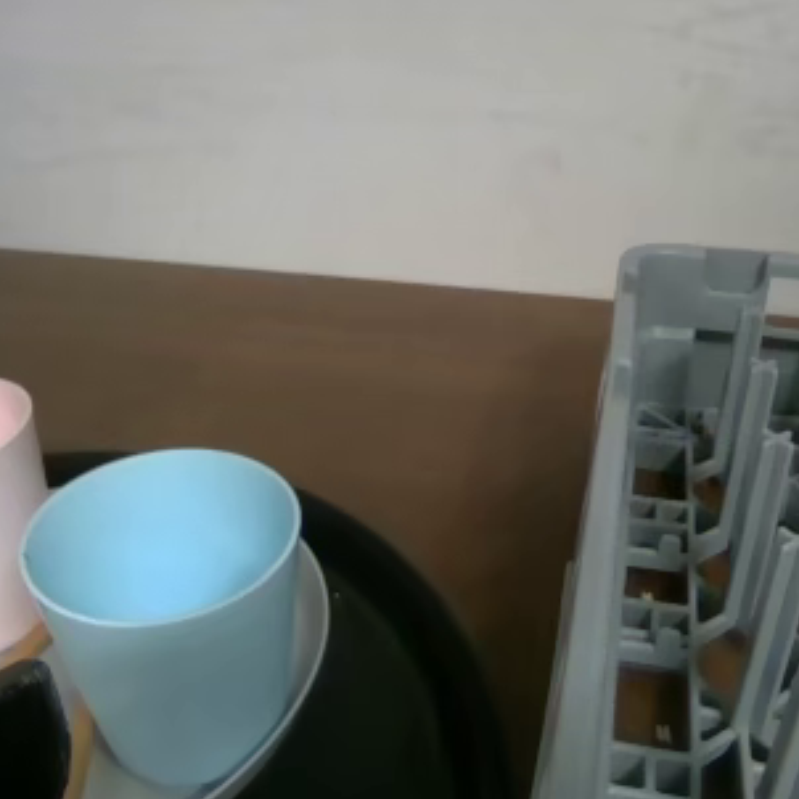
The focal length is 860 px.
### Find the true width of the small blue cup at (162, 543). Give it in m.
0.067 metres

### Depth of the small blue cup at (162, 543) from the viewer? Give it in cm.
27.8 centimetres

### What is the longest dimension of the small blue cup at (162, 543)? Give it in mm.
95 millimetres

